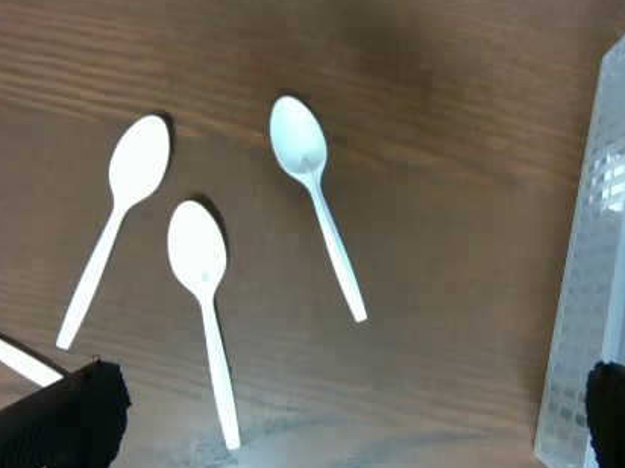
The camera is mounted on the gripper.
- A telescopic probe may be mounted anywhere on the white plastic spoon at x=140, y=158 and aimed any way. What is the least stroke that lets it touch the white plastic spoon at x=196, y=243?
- 21 mm
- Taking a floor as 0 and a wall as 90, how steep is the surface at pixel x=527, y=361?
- 0 deg
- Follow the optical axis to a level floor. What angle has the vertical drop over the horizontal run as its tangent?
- 83 deg
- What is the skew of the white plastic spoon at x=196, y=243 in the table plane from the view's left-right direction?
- 85 deg
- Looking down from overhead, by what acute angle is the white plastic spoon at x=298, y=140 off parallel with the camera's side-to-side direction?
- 64 deg
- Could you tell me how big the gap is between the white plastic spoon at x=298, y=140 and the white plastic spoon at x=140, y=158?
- 70 mm
